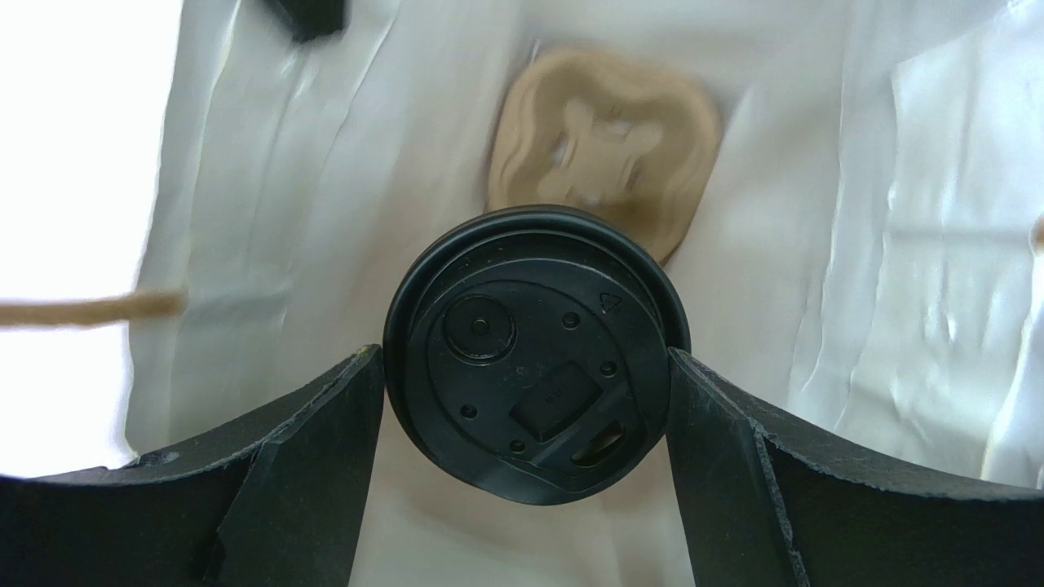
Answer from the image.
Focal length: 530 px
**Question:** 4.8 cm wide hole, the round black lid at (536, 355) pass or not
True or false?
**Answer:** false

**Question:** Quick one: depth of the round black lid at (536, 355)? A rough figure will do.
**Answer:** approximately 14 cm

